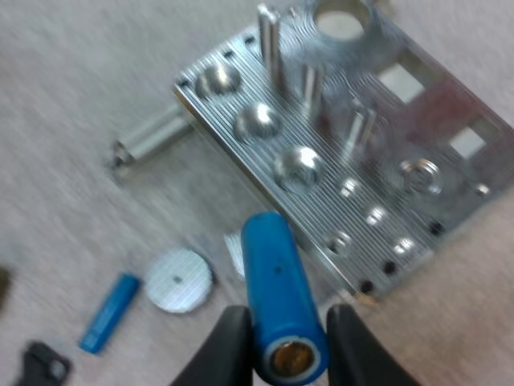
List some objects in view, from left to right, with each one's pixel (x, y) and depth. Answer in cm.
- black plastic part: [42, 366], 37.5 cm
- small blue cylinder: [106, 320], 38.3 cm
- round metal disc: [180, 281], 37.9 cm
- round metal disc: [291, 359], 9.8 cm
- metal plate with holes: [373, 152], 38.2 cm

